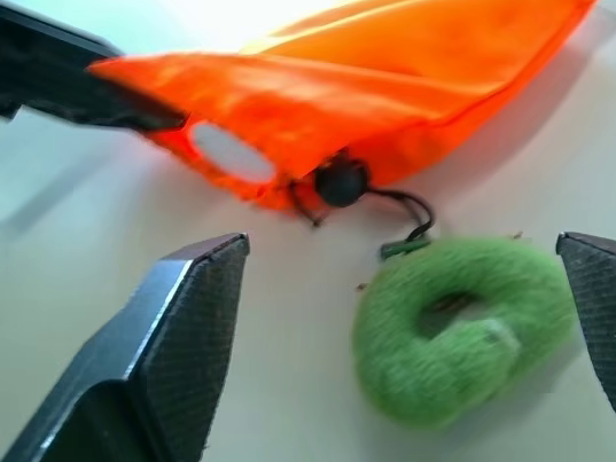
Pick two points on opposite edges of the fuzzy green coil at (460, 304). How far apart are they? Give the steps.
Actual size ~ 5.4 cm
Endpoints: (453, 237), (472, 407)
Size in pixels = sqrt((472 - 453)**2 + (407 - 237)**2) = 171 px
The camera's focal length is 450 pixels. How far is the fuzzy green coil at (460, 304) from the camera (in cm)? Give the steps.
Depth = focal length * actual size / size in pixels = 450 * 5.4 / 171 = 14.2 cm
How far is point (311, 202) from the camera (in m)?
0.179
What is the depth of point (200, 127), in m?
0.197
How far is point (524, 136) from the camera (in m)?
0.197
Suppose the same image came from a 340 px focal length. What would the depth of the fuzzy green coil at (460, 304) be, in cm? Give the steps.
Depth = focal length * actual size / size in pixels = 340 * 5.4 / 171 = 10.7 cm
